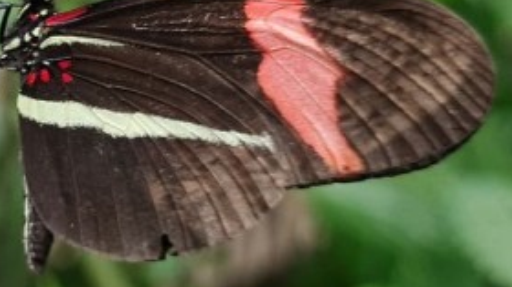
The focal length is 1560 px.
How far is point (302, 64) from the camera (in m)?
0.134
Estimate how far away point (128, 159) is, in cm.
13.2
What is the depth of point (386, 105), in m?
0.130
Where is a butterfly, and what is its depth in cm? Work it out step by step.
Location: (224, 103)
Opposite edges: (19, 125), (494, 70)
Apparent size = sqrt((494 - 19)**2 + (125 - 70)**2) = 478 px
Real size ~ 4.1 cm
Depth = focal length * real size / apparent size = 1560 * 4.1 / 478 = 13.4 cm
